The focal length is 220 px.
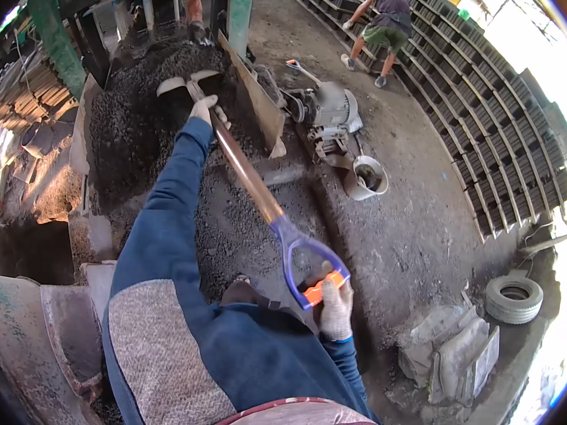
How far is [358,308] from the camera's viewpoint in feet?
3.956

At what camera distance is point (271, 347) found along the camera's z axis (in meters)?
0.223

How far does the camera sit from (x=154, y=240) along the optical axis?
0.231 m

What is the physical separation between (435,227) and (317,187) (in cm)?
103.6

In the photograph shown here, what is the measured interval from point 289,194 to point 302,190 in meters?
0.100

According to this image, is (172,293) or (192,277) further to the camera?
(192,277)

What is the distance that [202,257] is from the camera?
49.04 inches

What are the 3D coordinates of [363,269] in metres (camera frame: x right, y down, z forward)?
(0.481, 0.340, 1.218)

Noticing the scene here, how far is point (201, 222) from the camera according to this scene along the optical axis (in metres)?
1.299

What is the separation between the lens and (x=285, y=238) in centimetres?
40.3

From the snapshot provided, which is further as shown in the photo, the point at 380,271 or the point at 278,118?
the point at 380,271

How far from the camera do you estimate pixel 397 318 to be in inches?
44.02

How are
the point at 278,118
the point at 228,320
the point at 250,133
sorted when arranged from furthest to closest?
the point at 250,133
the point at 278,118
the point at 228,320

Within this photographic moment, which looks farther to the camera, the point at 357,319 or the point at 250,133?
the point at 357,319

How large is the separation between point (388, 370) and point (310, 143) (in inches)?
62.84

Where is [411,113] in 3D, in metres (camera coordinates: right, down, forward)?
(1.296, -0.993, 1.762)

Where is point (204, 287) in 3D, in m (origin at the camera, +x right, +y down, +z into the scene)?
(-0.465, 0.448, 1.179)

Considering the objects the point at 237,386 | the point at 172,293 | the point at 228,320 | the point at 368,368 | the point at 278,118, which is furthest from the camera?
the point at 368,368

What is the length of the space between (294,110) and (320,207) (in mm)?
653

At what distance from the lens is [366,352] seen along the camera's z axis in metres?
1.154

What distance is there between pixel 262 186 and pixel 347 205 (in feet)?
3.229

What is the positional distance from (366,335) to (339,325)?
1073 mm

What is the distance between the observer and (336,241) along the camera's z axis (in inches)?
52.50
